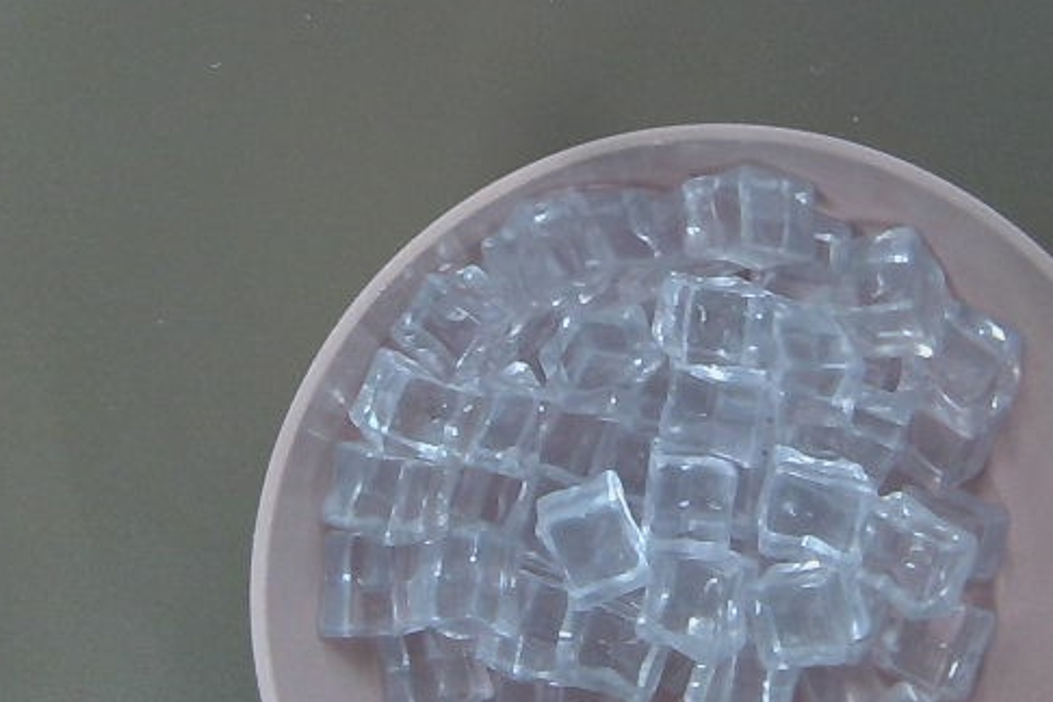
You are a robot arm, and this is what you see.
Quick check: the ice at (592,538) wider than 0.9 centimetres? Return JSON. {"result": true}
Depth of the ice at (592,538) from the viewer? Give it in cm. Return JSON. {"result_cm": 24.7}
